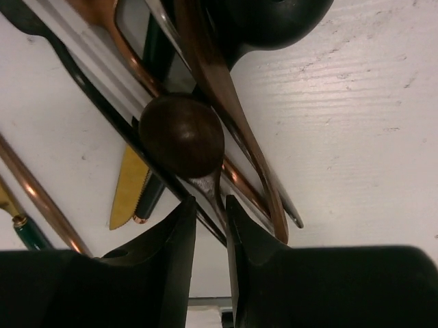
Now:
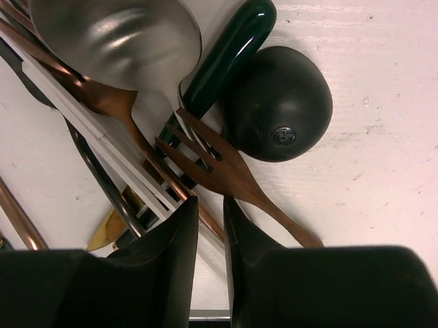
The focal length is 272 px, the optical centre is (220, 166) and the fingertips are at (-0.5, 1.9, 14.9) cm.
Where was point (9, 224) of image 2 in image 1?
[27, 198]
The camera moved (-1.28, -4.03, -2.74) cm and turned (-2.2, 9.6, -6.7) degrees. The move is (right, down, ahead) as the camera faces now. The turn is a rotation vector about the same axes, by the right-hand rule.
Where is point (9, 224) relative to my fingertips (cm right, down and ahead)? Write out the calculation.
In image 1: (27, 198)
Lens distortion: small
Corrected for the turn = (27, 198) rotated by (2.2, -9.6, 6.7) degrees = (-53, 162)
Shift in x = -53 - 9 = -62 px
Pixels from centre = -53 - 220 = -273 px
Depth = (focal length * move right - pixels from centre * move ahead) / shift = (272 * (-1.28) - (-273) * (-2.74)) / (-62) = (-348.16 - 748.02) / (-62) = -1096.18 / (-62) = 17.7 cm
Right of the camera: about -13.9 cm
Down from the camera: about 3.9 cm
From the fingertips = (right, down, depth) - fingertips = (-13.9, 3.9, 17.7) - (-0.5, 1.9, 14.9) = (-13.4, 2.0, 2.8) cm
Between the fingers? no
